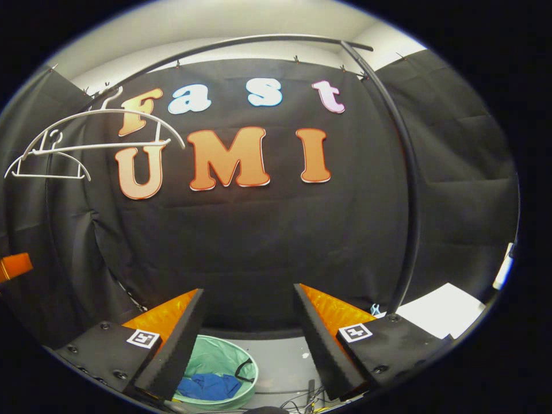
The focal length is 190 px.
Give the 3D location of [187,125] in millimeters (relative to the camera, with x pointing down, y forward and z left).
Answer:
(-477, 767, 423)

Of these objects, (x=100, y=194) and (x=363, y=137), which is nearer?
(x=100, y=194)

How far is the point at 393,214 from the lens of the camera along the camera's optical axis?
1017mm

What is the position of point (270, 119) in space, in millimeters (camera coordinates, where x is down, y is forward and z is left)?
(-516, 865, 10)

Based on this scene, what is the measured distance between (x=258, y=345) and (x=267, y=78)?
209.8 centimetres

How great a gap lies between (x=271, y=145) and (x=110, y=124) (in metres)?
0.917

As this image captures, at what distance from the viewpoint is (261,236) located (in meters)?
0.881

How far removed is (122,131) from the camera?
64.5 centimetres

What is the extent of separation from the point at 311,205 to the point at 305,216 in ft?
0.231

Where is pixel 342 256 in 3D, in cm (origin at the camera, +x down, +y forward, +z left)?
(31.7, 98.7, -39.7)

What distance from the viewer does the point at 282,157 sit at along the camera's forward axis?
2.862ft

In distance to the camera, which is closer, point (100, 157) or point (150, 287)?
point (100, 157)

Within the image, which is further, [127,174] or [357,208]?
[357,208]

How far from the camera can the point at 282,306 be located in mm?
1003

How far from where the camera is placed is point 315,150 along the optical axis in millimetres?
900

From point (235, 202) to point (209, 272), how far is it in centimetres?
43.9

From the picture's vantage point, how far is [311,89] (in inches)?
36.05

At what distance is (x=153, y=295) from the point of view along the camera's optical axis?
31.91 inches

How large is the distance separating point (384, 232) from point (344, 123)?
2.528ft

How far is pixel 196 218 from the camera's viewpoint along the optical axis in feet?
2.633

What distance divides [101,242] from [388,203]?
170.1 cm
